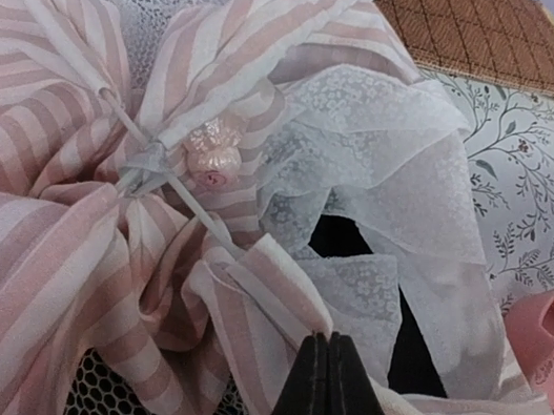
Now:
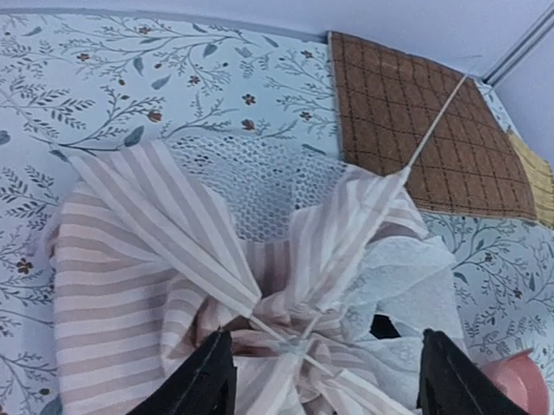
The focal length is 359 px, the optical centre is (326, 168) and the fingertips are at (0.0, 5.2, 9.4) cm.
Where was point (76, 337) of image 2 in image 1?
out of view
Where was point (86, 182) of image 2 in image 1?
out of view
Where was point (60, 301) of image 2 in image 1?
out of view
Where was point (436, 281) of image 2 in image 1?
[438, 159]
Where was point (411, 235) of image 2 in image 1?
[389, 72]
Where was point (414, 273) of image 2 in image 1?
[399, 145]
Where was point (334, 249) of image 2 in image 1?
[220, 48]
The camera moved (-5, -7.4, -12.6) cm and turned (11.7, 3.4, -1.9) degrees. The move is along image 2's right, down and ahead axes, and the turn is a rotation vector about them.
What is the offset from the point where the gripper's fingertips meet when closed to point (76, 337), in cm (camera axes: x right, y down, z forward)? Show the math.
Same point in image 1: out of view, so can't triangulate
Depth ~ 17.7 cm
Right of the camera ~ -16.4 cm
Down from the camera ~ 11.1 cm
From the fingertips = (right, down, depth) - fingertips = (-16.4, 11.1, 17.7) - (0.0, 5.2, 9.4) = (-16.4, 5.9, 8.3) cm
If I closed now, would that point be between the fingertips? no
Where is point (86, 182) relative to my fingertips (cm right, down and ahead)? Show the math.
Same point in image 1: out of view, so can't triangulate
Depth ~ 21.9 cm
Right of the camera ~ -17.3 cm
Down from the camera ~ 1.0 cm
From the fingertips = (right, down, depth) - fingertips = (-17.3, 1.0, 21.9) - (0.0, 5.2, 9.4) = (-17.3, -4.2, 12.5) cm
If I closed now, would that point be between the fingertips? no
